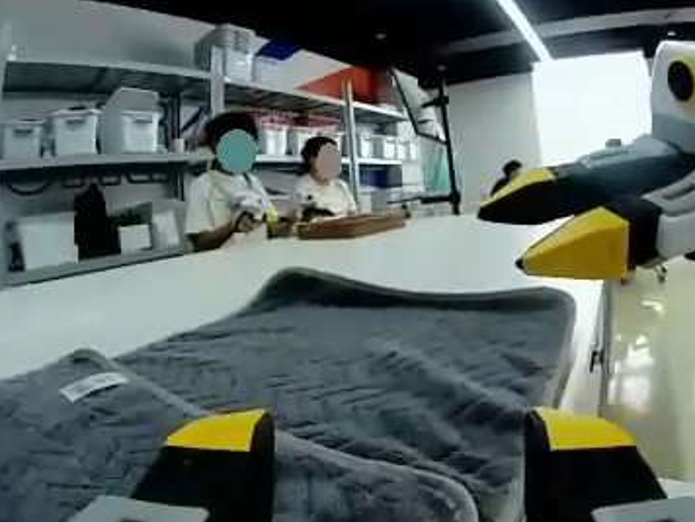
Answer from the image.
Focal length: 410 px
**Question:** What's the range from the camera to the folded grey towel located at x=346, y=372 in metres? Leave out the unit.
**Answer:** 0.27

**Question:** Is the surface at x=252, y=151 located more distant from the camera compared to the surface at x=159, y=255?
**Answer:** nope

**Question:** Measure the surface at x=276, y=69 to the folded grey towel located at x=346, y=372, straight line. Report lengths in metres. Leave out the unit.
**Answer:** 3.32

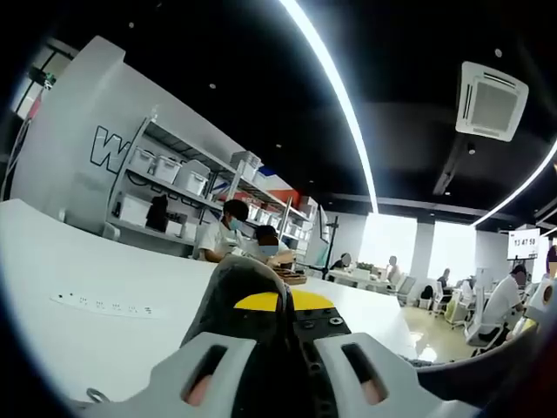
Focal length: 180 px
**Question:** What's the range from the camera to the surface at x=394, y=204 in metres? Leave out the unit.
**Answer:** 4.51

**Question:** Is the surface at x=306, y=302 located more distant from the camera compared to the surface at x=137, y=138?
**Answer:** nope

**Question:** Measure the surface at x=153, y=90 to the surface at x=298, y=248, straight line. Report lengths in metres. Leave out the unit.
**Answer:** 4.72

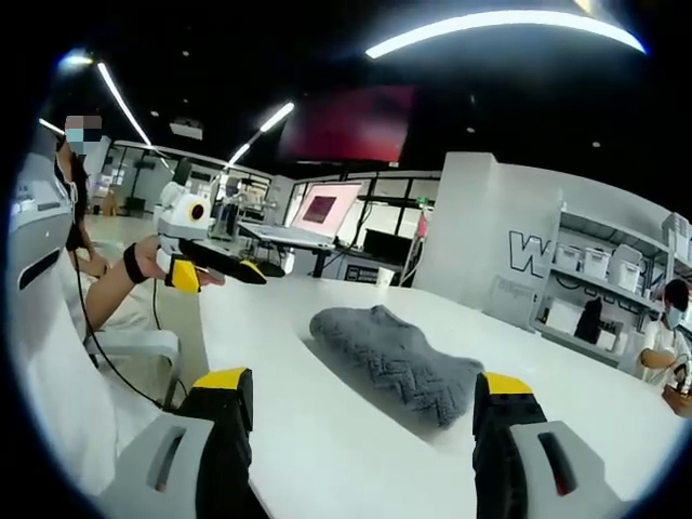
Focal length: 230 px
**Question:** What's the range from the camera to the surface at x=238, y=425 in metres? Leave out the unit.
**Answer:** 0.06

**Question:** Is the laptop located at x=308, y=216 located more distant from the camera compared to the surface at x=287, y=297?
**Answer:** yep

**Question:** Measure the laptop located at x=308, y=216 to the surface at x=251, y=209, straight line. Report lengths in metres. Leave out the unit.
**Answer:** 4.55

